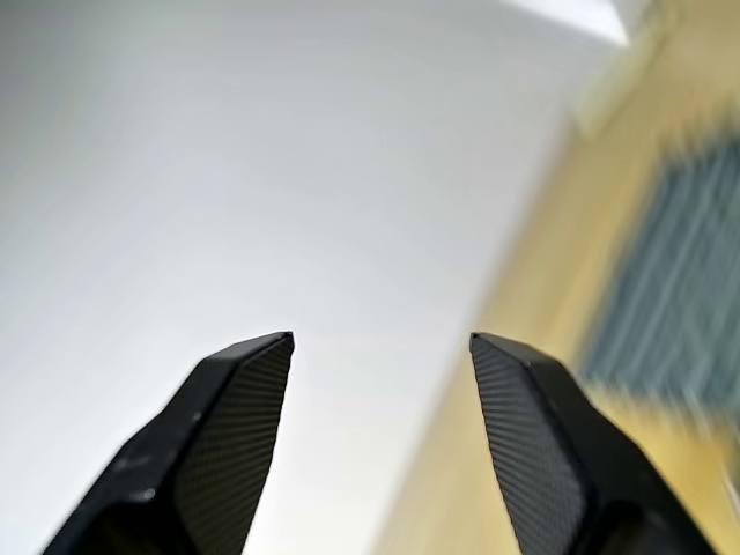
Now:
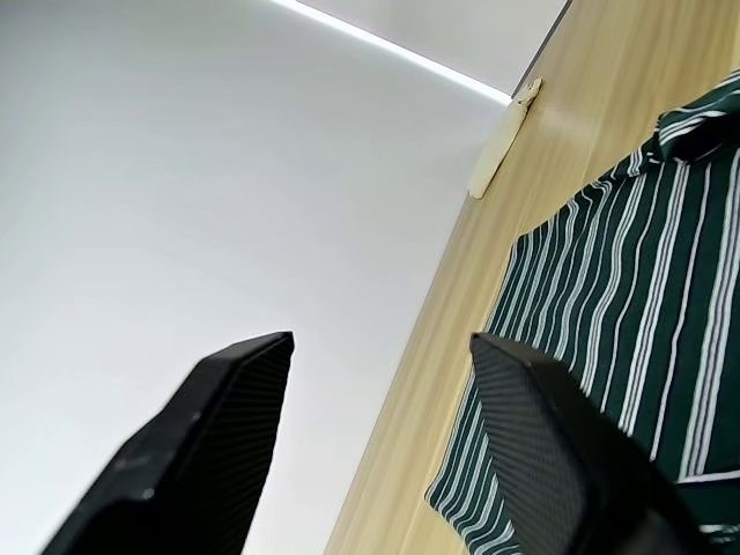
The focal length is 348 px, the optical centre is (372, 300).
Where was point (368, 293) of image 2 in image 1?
[464, 240]
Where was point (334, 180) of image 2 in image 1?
[431, 126]
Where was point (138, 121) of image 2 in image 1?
[246, 75]
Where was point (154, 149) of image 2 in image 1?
[262, 102]
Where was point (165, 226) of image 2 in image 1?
[276, 176]
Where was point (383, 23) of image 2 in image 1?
out of view
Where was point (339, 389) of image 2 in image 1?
[434, 331]
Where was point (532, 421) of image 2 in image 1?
on the gripper
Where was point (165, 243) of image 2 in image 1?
[277, 192]
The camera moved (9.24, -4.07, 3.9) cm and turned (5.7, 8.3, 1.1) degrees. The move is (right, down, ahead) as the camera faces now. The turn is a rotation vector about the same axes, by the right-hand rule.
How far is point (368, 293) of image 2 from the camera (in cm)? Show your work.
In image 1: (464, 240)
Lens distortion: small
With the camera's turn undone = (464, 240) rotated by (-5.7, -8.3, -1.1) degrees = (410, 275)
Shift in x = 410 - 368 = 42 px
Pixels from centre = 410 - 372 = 38 px
Depth = (focal length × move right - pixels from centre × move ahead) / shift = (348 × 9.24 - 38 × 3.9) / 42 = (3215.52 - 148.2) / 42 = 3067.32 / 42 = 73.0 cm
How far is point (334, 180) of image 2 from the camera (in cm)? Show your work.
In image 1: (431, 126)
Lens distortion: small
With the camera's turn undone = (431, 126) rotated by (-5.7, -8.3, -1.1) degrees = (376, 169)
Shift in x = 376 - 334 = 42 px
Pixels from centre = 376 - 372 = 4 px
Depth = (focal length × move right - pixels from centre × move ahead) / shift = (348 × 9.24 - 4 × 3.9) / 42 = (3215.52 - 15.6) / 42 = 3199.92 / 42 = 76.2 cm
